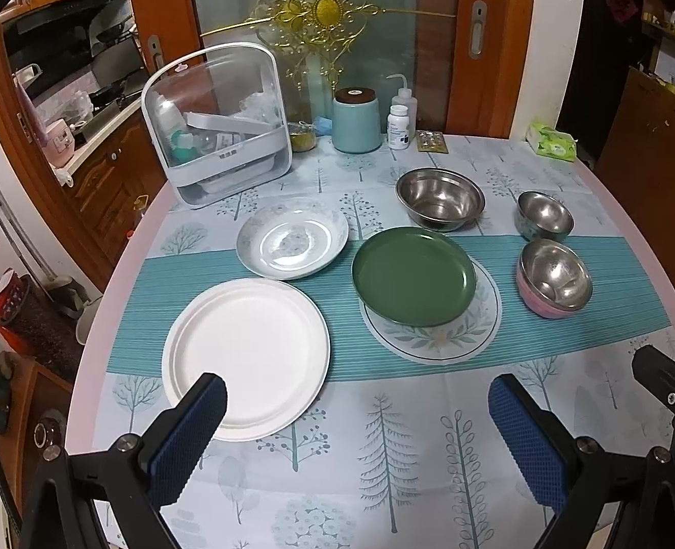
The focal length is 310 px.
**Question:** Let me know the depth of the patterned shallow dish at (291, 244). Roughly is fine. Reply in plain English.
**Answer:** In camera coordinates, the patterned shallow dish at (291, 244) has a depth of 49 cm.

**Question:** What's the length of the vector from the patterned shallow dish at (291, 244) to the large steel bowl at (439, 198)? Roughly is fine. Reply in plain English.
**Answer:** The estimated distance from the large steel bowl at (439, 198) to the patterned shallow dish at (291, 244) is 27 cm.

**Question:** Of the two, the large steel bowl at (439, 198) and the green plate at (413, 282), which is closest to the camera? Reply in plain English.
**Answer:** Between the large steel bowl at (439, 198) and the green plate at (413, 282), the one closer to the camera is the green plate.

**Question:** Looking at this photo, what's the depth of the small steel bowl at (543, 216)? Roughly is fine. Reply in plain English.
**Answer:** By my estimate, the small steel bowl at (543, 216) is 46 cm from the camera.

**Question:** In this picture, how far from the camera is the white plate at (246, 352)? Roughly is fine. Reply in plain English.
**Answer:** The scene depth at the white plate at (246, 352) is 38 cm.

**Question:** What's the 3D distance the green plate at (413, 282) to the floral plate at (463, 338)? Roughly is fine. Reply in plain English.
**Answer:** Between the green plate at (413, 282) and the floral plate at (463, 338), the distance is 10 cm.

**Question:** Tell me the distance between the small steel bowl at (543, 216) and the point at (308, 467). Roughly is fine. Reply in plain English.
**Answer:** A string stretched from the small steel bowl at (543, 216) to the point at (308, 467) would measure 53 cm.

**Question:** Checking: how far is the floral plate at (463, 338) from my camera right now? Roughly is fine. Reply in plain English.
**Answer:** From the viewpoint of this photo, the floral plate at (463, 338) is 37 cm away.

